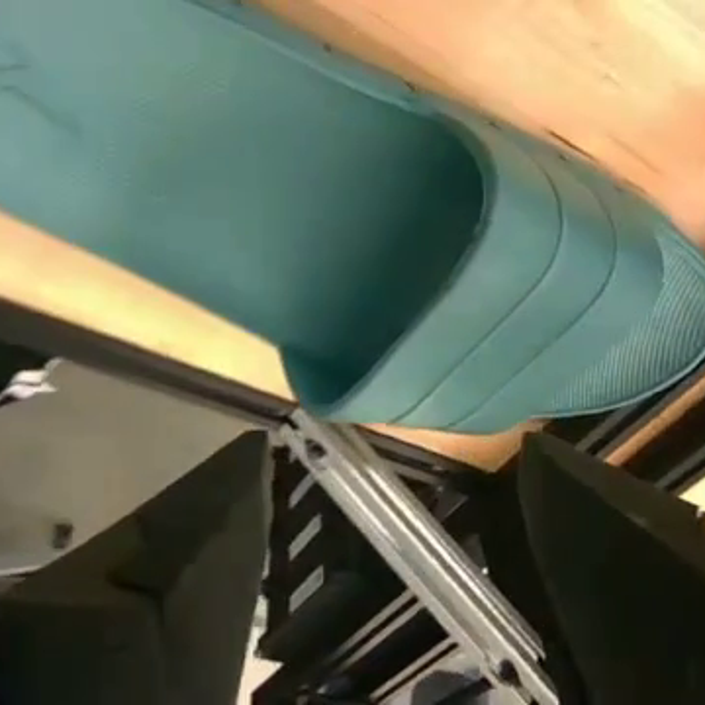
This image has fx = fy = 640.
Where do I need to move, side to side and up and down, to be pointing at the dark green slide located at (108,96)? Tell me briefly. Translate 81 mm to the left and 59 mm up.
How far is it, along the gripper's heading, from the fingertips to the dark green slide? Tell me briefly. About 100 mm, forward only.
